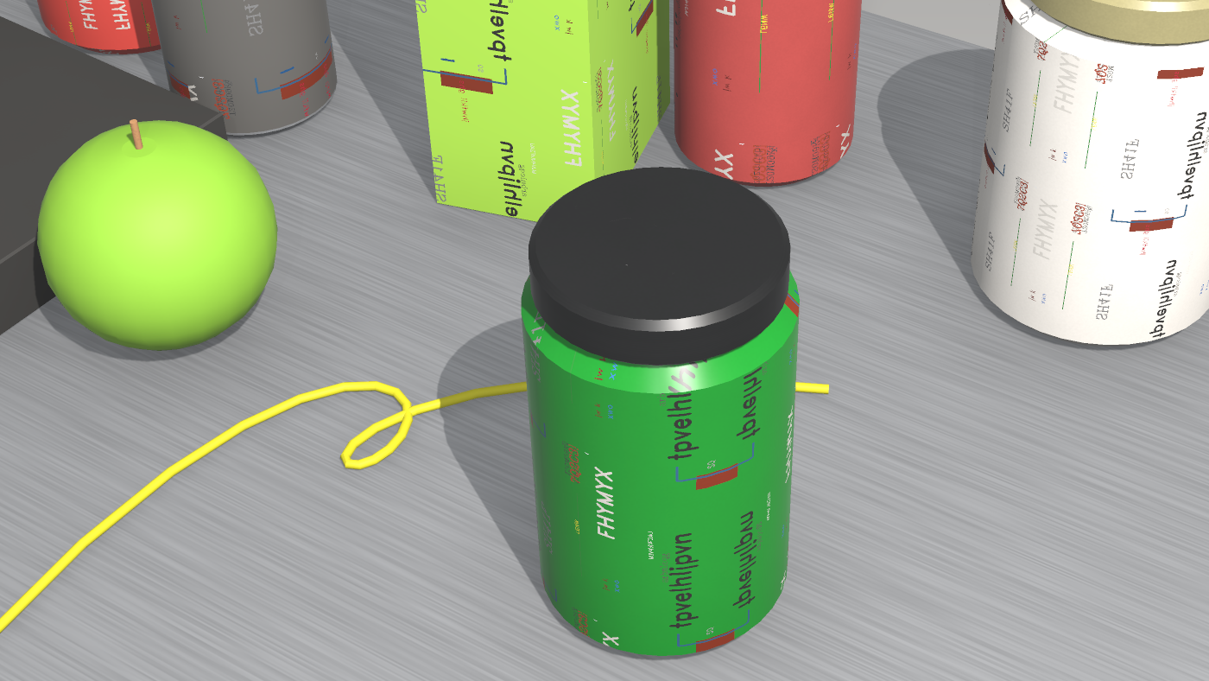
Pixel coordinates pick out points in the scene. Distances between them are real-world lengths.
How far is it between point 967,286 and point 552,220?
0.224m

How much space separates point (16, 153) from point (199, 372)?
122 mm

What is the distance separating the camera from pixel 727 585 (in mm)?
549

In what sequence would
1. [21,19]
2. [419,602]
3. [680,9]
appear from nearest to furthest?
[419,602], [680,9], [21,19]

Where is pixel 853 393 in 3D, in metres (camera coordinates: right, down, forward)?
(0.082, 0.018, 0.652)

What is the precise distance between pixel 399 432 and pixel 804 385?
13.4 centimetres

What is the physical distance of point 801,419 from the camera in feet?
2.111

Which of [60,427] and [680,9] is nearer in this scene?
[60,427]

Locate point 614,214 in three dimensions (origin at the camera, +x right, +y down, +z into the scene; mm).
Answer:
(3, -33, 520)

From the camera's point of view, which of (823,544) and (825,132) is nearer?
(823,544)

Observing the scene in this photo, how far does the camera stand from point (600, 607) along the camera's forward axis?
557mm

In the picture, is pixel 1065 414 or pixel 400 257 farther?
pixel 400 257

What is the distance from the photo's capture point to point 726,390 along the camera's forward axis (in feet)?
1.642

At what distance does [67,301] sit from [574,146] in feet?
0.596

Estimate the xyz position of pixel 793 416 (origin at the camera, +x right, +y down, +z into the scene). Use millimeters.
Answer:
(52, 21, 540)

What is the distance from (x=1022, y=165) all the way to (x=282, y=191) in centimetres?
28.0

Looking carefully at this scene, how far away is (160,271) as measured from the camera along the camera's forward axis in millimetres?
632

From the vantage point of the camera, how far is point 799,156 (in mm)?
725

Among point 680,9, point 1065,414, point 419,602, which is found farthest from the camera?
point 680,9

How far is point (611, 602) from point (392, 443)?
0.381 feet

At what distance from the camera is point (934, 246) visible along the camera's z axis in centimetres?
70.9

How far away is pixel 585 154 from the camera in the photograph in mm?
698

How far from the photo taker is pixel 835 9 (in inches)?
27.22
